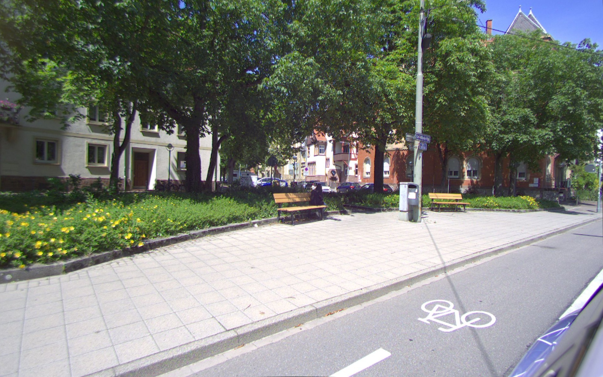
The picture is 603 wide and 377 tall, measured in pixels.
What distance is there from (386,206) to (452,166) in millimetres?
25968

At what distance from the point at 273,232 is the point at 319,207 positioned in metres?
2.90

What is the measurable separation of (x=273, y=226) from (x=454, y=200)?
37.8ft

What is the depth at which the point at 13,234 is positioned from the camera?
13.4ft

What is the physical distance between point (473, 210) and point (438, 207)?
74.4 inches

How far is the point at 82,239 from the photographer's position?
455 centimetres

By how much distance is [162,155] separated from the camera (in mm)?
26668

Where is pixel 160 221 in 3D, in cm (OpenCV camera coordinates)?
(-267, 67, 605)

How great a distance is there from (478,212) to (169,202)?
13.7 metres

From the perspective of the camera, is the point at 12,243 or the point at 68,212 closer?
the point at 12,243

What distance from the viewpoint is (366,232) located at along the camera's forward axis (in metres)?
8.13

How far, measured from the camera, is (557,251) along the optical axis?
23.6 feet

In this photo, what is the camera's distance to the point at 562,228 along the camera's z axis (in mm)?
11001

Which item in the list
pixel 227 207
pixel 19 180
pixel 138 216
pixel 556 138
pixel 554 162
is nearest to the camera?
pixel 138 216

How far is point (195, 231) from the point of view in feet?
21.5

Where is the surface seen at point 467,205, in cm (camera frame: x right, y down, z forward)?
(884, 103, 1618)

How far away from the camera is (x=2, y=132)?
744 inches

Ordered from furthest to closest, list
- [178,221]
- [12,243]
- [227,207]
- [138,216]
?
[227,207], [178,221], [138,216], [12,243]

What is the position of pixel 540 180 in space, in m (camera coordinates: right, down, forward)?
(25.74, -0.46, 33.09)

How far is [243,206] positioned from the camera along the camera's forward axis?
28.0ft

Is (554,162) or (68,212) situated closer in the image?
(68,212)

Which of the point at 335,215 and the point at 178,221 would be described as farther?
the point at 335,215

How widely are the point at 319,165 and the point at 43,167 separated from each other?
149 feet
